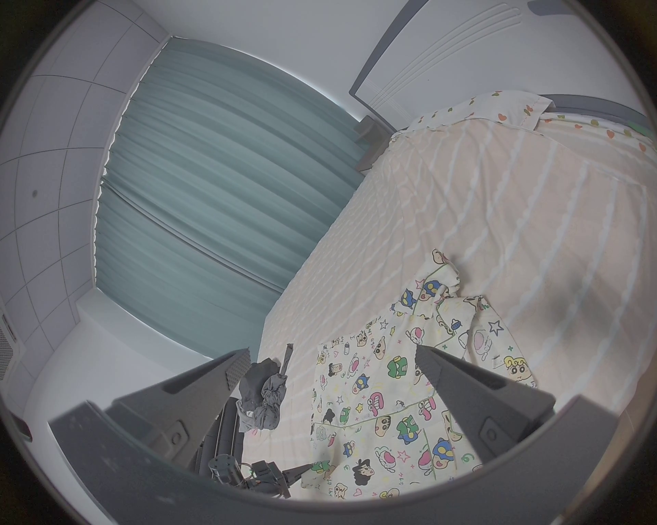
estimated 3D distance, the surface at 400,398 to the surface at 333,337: 332 millimeters
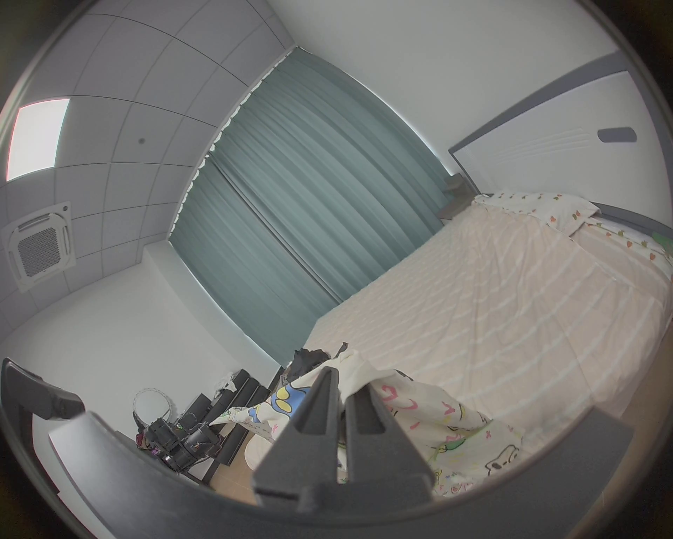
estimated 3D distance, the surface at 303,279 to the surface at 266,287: 530 millimeters
